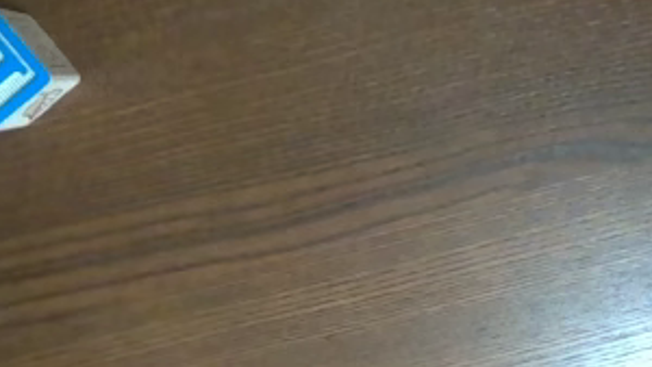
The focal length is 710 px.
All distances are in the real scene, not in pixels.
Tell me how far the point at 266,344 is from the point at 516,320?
0.347 feet

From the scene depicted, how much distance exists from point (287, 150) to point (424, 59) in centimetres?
6.4

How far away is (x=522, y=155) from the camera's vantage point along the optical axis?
11.09 inches

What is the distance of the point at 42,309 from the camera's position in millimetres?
289

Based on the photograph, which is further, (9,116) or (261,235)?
(261,235)

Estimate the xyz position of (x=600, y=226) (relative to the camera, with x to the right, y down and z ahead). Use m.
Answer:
(0.114, 0.018, 0.286)

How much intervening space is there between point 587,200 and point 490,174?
42mm

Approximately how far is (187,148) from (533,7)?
0.144m

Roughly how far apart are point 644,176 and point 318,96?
0.136m

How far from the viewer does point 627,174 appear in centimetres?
28.3

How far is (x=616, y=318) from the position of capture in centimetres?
29.2

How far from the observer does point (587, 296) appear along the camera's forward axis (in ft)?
0.954

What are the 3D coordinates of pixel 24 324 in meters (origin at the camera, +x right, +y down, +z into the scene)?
(-0.123, 0.058, 0.289)

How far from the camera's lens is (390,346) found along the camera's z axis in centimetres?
29.3

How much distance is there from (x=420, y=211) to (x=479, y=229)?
2.5 centimetres

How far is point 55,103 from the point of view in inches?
10.90

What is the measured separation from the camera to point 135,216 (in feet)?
0.930

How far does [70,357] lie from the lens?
29.2 centimetres

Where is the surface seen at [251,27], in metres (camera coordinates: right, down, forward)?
(-0.028, -0.058, 0.273)

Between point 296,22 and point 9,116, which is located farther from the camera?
point 296,22
